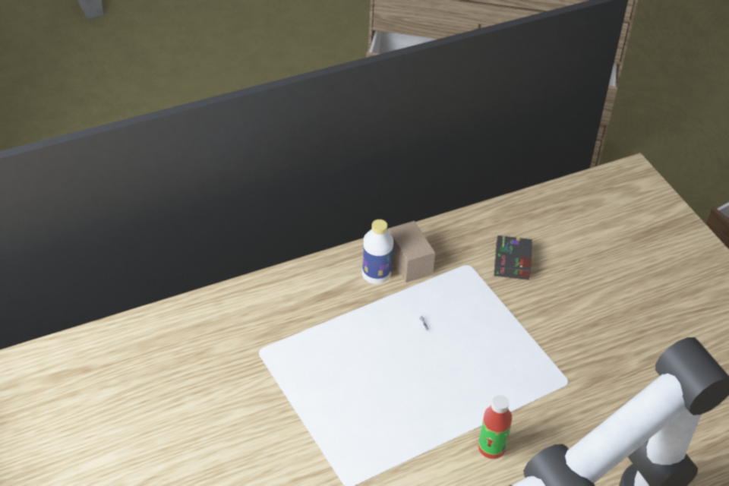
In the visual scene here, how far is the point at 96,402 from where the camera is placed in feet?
7.54

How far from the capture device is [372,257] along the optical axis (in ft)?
8.14

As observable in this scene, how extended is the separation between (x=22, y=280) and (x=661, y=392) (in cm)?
132.7

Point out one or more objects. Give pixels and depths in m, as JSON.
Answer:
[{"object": "box", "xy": [512, 257], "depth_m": 2.560}]

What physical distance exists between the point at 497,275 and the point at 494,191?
0.49m

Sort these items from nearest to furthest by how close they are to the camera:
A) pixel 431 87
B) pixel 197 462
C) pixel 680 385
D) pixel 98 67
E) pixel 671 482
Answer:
pixel 680 385 < pixel 671 482 < pixel 197 462 < pixel 431 87 < pixel 98 67

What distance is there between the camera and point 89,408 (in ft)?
7.50

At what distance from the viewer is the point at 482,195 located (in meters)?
2.99

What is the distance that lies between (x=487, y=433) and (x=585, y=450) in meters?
0.30

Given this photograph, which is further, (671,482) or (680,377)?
(671,482)

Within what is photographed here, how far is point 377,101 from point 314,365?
1.989 feet

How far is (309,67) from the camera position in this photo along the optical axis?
14.782ft

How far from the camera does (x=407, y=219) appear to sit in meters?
2.93

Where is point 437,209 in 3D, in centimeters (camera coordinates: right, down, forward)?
(17.5, -8.2, 295.2)

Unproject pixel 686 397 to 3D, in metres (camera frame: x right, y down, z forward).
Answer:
(0.504, 0.242, 1.909)

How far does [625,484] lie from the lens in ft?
7.13

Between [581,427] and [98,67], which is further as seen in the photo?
[98,67]

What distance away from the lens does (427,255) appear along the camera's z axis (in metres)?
2.50
